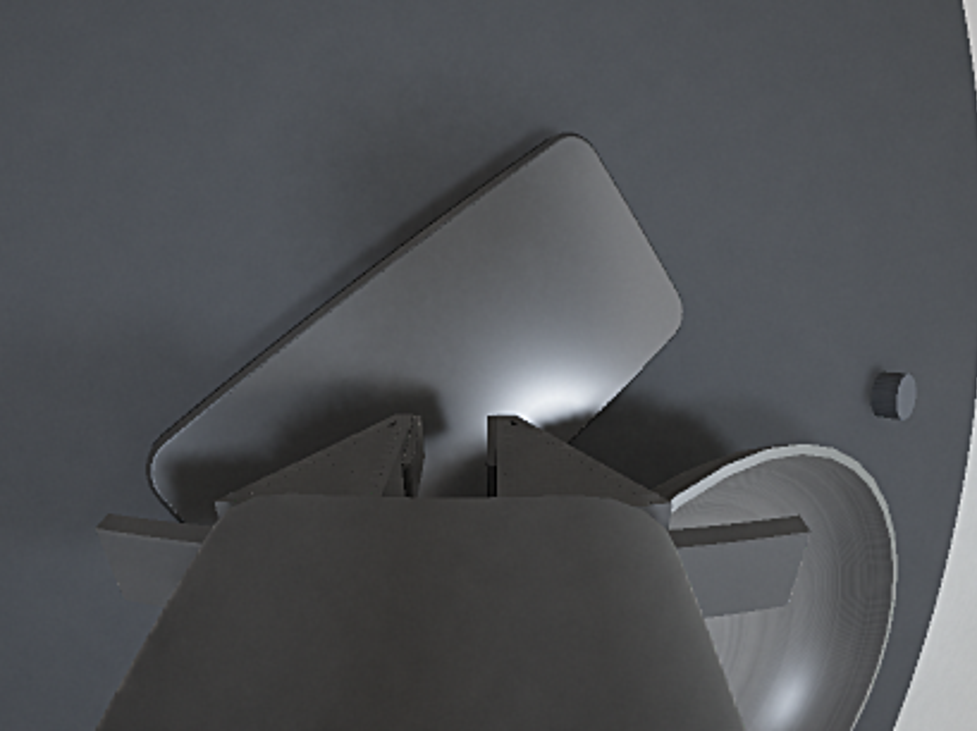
### Move the jaws to point at the phone @ (447, 340): how far each way? Roughly is fine.
3 mm left; 18 mm up.

### Move the jaws to point at the spot at pixel (691, 256): how far each way? Roughly is fine.
78 mm right; 29 mm up.

### Move the jaws to point at the spot at pixel (727, 99): how far each way? Roughly is fine.
99 mm right; 85 mm up.

### the cap @ (894, 395) less than 100 mm from the end effector fingertips
No.

### Quick check: fingertips to the phone @ (447, 340), along the approach axis, how far? Roughly is fine.
18 mm.

### Is the closest approach of the TCP's axis to the spot at pixel (457, 478) within 36 mm?
Yes.

